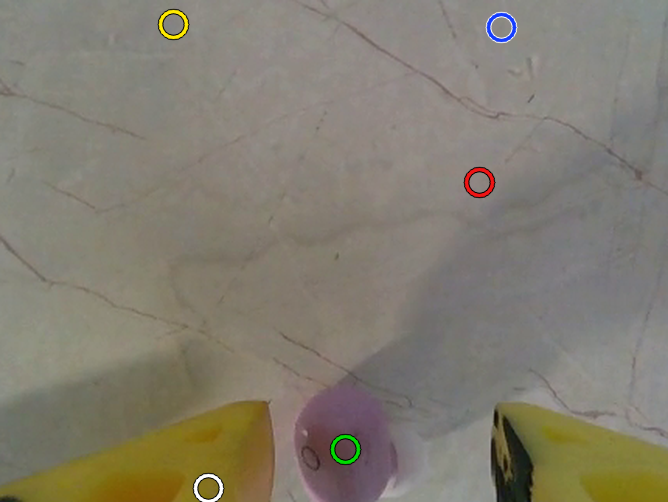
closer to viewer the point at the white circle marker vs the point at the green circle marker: the point at the white circle marker
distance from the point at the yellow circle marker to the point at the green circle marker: 7 centimetres
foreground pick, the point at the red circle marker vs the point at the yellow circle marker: the point at the yellow circle marker
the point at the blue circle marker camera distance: 10 centimetres
